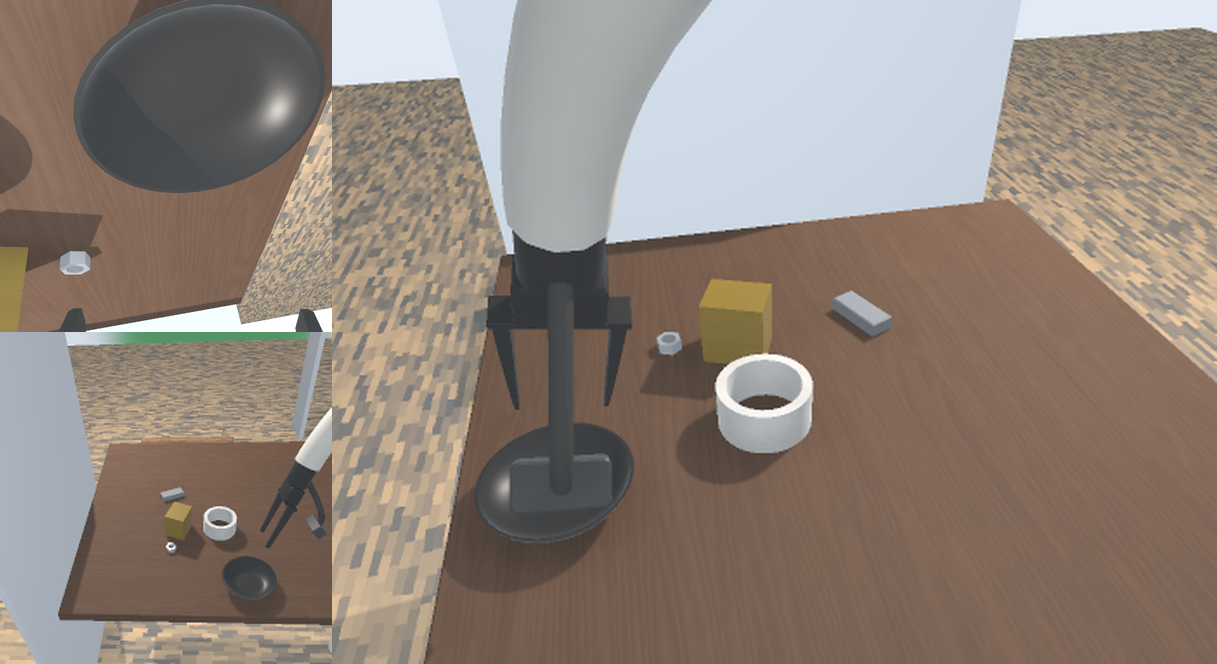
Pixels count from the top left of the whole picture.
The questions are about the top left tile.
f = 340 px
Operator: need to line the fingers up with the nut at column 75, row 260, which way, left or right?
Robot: left
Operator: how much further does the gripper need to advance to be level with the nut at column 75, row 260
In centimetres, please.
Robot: 17.7 cm
